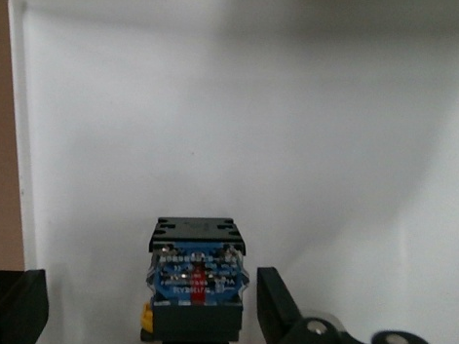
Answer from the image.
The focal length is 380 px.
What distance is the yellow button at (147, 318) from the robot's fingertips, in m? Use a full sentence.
The Euclidean distance from the gripper fingertips to the yellow button at (147, 318) is 0.017 m.
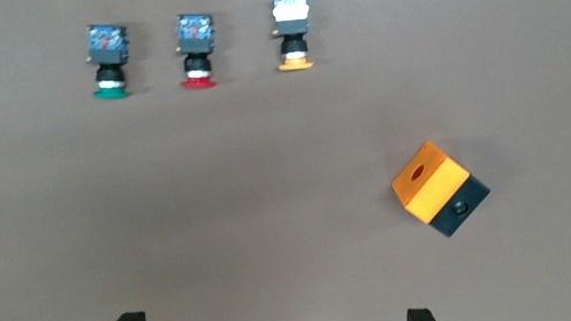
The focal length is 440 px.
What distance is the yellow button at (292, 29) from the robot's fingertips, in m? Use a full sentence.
The Euclidean distance from the gripper fingertips to the yellow button at (292, 29) is 0.364 m.
